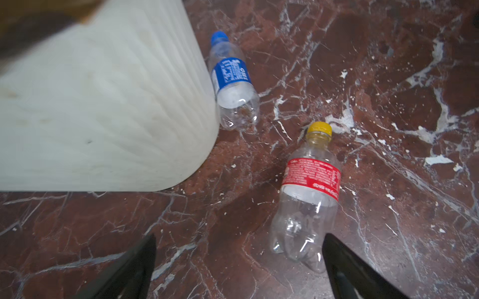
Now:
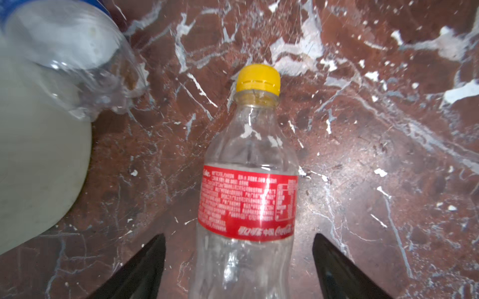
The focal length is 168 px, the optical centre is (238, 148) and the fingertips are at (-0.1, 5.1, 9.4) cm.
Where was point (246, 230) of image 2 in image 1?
[317, 185]
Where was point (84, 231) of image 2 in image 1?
[189, 195]
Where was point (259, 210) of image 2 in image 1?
[324, 178]
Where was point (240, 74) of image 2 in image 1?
[310, 124]
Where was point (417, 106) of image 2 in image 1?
[409, 162]
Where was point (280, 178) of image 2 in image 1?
[334, 168]
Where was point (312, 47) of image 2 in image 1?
[348, 122]
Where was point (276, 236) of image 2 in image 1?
[330, 193]
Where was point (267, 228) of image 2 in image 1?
[327, 187]
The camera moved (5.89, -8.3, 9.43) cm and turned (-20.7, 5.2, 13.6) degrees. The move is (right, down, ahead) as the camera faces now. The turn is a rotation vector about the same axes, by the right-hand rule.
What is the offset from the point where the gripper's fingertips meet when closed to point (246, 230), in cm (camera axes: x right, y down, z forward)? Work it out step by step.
In image 1: (317, 185)
Lens distortion: small
Without the rotation = (317, 185) rotated by (20.7, -5.2, -13.6) degrees = (299, 107)
Parallax in y = 107 - 230 = -123 px
Pixels from centre = 107 - 148 = -41 px
Depth = (focal length · move down - pixels from centre · move ahead) / parallax = (168 · (-8.3) - (-41) · 9.43) / (-123) = (-1394.4 - (-386.63)) / (-123) = -1007.77 / (-123) = 8.2 cm
Right of the camera ≈ 0.4 cm
Down from the camera ≈ 3.7 cm
From the fingertips = (right, down, depth) - fingertips = (0.4, 3.7, 8.2) - (-0.1, 5.1, 9.4) = (0.5, -1.4, -1.2) cm
If I closed now, would that point be between the fingertips? no
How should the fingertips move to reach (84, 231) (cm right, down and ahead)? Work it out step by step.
In image 1: (189, 195)
Lens distortion: small
Without the rotation = (189, 195) rotated by (20.7, -5.2, -13.6) degrees = (180, 146)
Parallax in x = 180 - 84 = 96 px
Pixels from centre = 180 - 238 = -58 px
Depth = (focal length · move right - pixels from centre · move ahead) / parallax = (168 · 5.89 - (-58) · 9.43) / 96 = (989.52 - (-546.94)) / 96 = 1536.46 / 96 = 16.0 cm
Right of the camera ≈ -14.7 cm
Down from the camera ≈ 7.3 cm
From the fingertips = (right, down, depth) - fingertips = (-14.7, 7.3, 16.0) - (-0.1, 5.1, 9.4) = (-14.6, 2.2, 6.6) cm
If I closed now, would that point be between the fingertips? no
